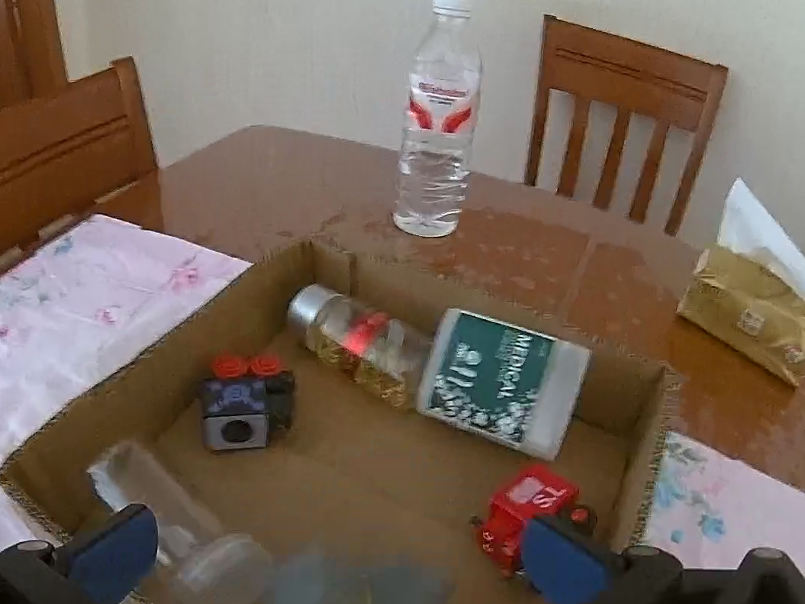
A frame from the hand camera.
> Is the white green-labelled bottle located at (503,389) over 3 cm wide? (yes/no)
yes
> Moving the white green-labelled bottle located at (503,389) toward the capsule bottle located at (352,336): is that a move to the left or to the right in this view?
left
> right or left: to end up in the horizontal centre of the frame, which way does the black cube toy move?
right
